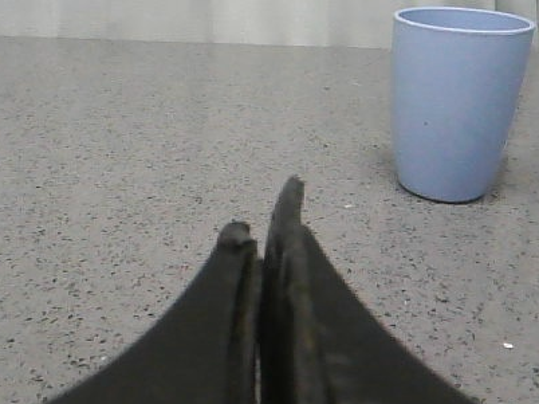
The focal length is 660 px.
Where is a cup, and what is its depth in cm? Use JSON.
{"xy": [457, 57], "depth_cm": 35.1}
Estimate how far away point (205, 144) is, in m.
0.47
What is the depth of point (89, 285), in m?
0.30
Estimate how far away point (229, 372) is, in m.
0.07
